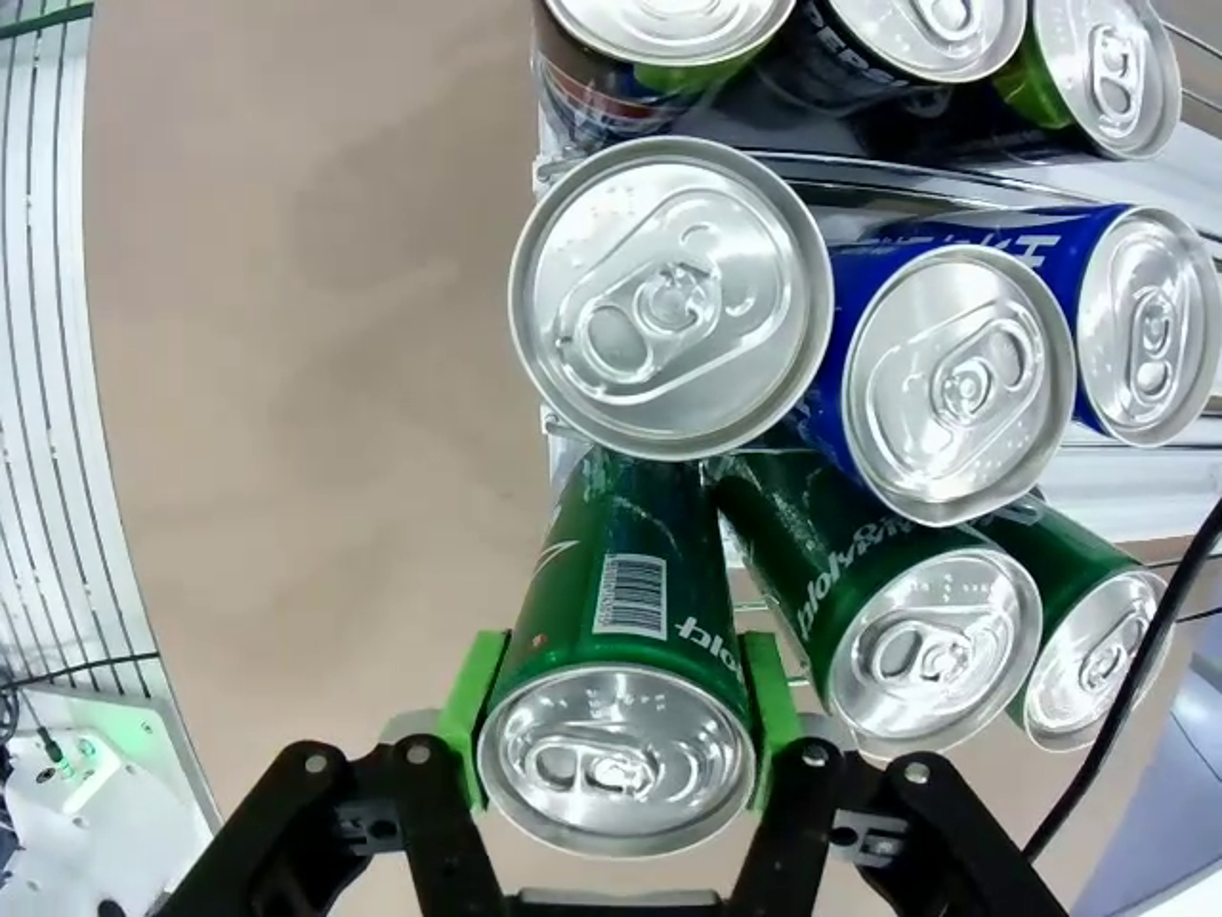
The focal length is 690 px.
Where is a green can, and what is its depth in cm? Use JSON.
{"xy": [621, 669], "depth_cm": 10.1}
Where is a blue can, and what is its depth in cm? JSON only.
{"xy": [946, 373], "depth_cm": 11.0}
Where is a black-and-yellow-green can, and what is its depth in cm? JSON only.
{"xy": [648, 50], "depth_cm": 10.7}
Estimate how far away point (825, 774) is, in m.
0.097
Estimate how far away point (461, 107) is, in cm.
21.9
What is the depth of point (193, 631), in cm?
27.8
